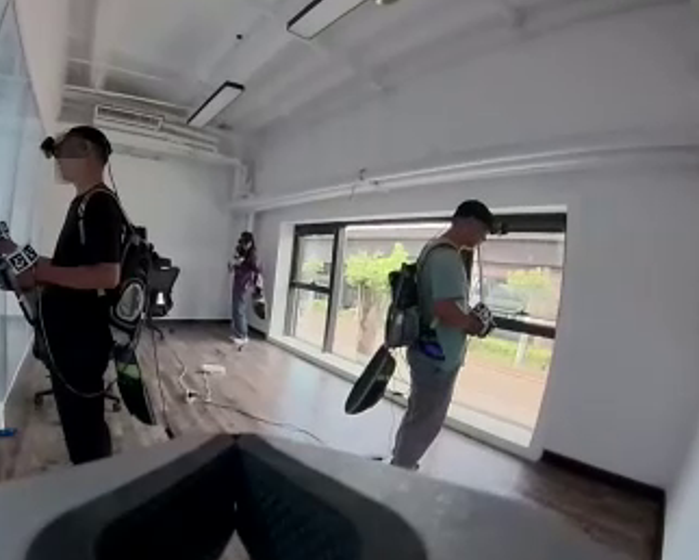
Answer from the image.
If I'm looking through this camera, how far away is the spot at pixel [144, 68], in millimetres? Roughly 3285 millimetres from the viewpoint.
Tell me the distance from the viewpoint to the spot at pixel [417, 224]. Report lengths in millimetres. 3769 millimetres from the camera.
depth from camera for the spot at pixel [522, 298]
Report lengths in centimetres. 292.5 centimetres.
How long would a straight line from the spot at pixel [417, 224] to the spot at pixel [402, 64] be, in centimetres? 174.6 centimetres or so.
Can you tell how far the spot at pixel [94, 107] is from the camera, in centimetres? Roughly 352.1 centimetres from the viewpoint.
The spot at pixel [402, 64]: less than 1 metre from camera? No.
